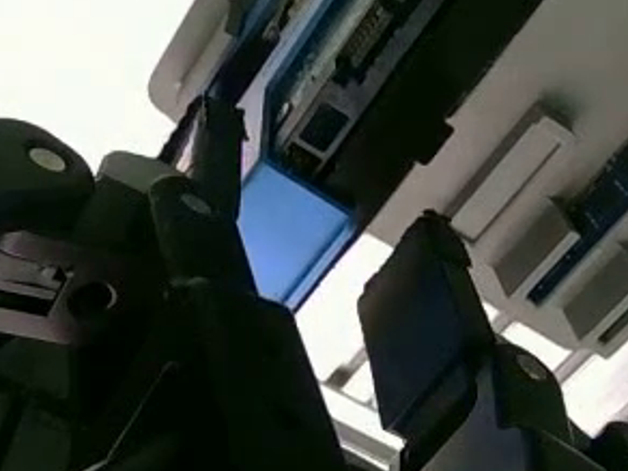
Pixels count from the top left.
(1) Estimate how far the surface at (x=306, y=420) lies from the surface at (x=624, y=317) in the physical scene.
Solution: 27.1 centimeters.
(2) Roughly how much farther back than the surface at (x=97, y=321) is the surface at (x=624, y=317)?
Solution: 22.1 centimeters.
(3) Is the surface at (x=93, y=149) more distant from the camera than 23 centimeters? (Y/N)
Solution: Y.
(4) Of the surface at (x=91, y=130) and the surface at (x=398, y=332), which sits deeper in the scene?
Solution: The surface at (x=91, y=130).
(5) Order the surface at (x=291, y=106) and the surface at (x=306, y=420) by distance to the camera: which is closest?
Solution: The surface at (x=306, y=420).
